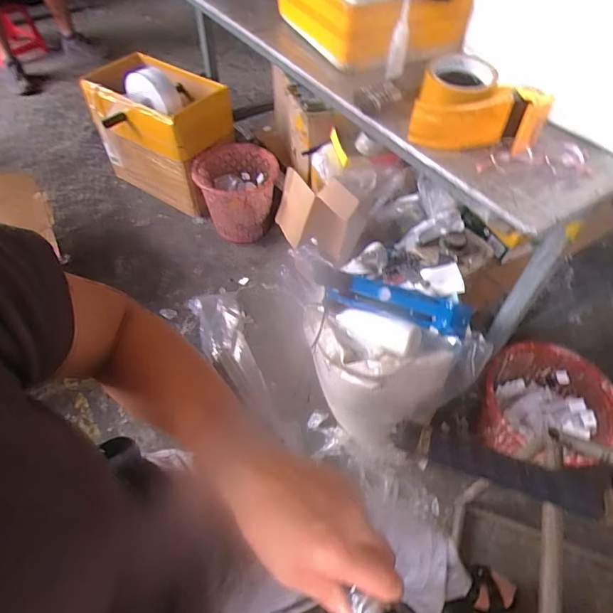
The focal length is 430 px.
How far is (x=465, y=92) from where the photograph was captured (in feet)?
1.76

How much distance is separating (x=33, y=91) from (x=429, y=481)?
7.980ft

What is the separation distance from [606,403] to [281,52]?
0.99 m

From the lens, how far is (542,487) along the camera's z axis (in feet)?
1.86

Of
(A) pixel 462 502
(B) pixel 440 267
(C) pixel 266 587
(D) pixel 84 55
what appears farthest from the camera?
(D) pixel 84 55

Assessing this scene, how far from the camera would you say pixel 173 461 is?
51.8 cm

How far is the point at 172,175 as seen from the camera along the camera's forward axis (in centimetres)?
150.5

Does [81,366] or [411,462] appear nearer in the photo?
[81,366]

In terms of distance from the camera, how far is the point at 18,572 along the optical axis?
0.22 metres

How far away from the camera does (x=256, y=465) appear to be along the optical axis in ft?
0.98

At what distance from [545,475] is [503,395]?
1.748 ft

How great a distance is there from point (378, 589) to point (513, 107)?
1.752ft

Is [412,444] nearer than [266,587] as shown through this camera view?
No

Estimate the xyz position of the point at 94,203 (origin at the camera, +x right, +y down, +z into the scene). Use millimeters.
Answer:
(-818, -399, 1650)

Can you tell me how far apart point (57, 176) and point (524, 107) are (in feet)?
5.77

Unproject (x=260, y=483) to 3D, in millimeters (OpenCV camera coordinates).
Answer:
(-31, 120, 291)

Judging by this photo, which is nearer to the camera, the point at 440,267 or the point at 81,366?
the point at 81,366

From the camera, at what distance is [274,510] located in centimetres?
28.1

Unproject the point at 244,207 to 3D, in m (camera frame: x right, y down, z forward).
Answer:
(-0.200, -0.322, 1.390)

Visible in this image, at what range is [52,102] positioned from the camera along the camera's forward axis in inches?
79.66

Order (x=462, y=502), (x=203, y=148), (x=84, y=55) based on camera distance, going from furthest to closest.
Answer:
1. (x=84, y=55)
2. (x=203, y=148)
3. (x=462, y=502)

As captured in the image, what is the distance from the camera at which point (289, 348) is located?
4.144 feet

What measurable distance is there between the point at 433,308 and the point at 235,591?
0.55 m
